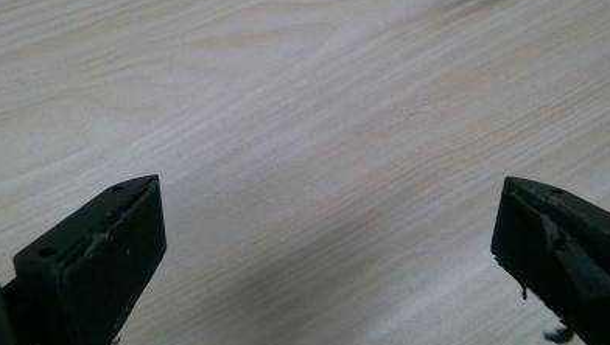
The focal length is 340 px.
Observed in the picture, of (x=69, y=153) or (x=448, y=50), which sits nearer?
(x=69, y=153)

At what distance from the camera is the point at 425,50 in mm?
170

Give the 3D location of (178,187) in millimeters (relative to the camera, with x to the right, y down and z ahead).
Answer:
(-52, 6, 138)

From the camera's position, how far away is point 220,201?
0.14m

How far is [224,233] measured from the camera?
134 mm

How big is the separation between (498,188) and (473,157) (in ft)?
0.06

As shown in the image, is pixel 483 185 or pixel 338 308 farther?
pixel 483 185

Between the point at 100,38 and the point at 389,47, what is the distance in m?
0.14

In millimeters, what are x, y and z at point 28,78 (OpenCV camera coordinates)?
(-123, -42, 145)

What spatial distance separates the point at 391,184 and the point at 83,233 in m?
0.12

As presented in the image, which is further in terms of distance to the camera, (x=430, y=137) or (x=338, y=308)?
(x=430, y=137)

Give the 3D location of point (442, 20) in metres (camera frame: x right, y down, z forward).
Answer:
(0.072, -0.079, 0.176)

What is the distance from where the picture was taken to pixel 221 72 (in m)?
0.15

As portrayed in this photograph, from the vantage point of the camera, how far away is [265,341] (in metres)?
0.12

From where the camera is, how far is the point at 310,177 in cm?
14.5

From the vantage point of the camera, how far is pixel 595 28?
0.18 m

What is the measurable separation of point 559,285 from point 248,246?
0.10 m

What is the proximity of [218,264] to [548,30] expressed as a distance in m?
0.20

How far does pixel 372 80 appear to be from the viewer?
16.2cm

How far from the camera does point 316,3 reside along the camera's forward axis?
6.75 inches

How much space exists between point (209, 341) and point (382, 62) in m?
0.14
